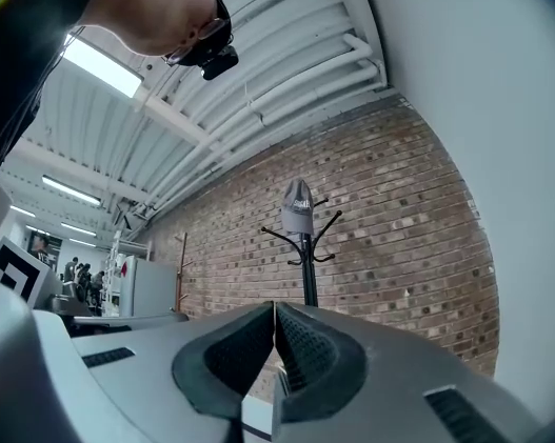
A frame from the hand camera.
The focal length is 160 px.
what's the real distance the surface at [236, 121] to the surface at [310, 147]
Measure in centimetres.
Roughly 66.6cm in a straight line.
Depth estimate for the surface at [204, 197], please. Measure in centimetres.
Looks like 190.6cm.
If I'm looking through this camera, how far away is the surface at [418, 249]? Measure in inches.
Close to 26.2in.
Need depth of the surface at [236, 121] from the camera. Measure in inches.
About 47.2in from the camera.
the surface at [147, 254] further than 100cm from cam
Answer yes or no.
Yes
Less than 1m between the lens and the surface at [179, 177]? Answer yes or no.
No
